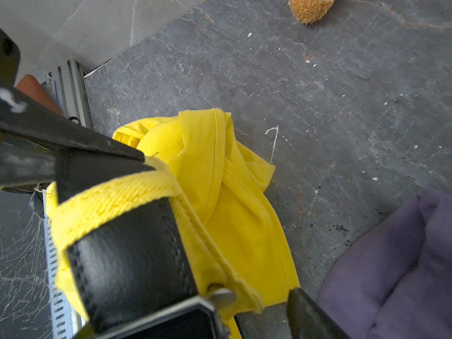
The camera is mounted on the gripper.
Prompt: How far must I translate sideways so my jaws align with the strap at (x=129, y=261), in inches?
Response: About 1.1in to the left.

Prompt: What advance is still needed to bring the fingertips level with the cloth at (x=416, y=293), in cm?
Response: Approx. 8.8cm.

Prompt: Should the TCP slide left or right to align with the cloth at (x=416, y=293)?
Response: Should be right.

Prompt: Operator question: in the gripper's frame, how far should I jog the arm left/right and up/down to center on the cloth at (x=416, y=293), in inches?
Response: It's 8.7in to the right and 4.5in down.

